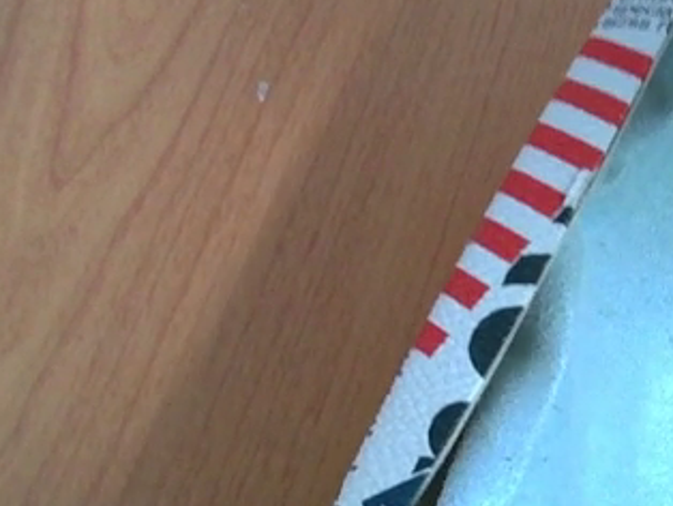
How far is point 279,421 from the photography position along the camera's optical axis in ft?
0.491

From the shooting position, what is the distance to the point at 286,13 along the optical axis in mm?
181

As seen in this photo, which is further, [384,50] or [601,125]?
[384,50]

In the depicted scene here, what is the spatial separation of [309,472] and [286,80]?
0.079 m

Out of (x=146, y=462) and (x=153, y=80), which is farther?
(x=153, y=80)

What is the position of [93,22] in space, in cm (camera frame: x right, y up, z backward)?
(-5.0, 4.8, -18.3)

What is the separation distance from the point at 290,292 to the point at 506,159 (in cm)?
5.0

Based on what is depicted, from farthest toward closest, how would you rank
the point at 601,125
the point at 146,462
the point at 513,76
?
the point at 513,76 → the point at 146,462 → the point at 601,125

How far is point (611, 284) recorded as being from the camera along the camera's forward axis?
0.122 m

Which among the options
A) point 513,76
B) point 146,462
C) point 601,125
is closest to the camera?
point 601,125

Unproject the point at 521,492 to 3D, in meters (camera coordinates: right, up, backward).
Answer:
(0.025, -0.032, -0.109)

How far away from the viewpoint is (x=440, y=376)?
0.327ft

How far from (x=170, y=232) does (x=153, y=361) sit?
25 mm

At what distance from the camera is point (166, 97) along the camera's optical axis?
0.175 metres

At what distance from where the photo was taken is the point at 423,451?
0.095 metres

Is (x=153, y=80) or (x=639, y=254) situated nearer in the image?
(x=639, y=254)

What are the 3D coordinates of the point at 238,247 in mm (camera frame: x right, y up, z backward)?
(-18, 1, -162)

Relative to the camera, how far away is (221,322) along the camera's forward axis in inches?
6.19

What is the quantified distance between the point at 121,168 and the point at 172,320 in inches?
1.32

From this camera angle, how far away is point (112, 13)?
0.183 meters

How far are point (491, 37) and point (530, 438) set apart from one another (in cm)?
9.7

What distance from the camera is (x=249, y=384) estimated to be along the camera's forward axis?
0.153m
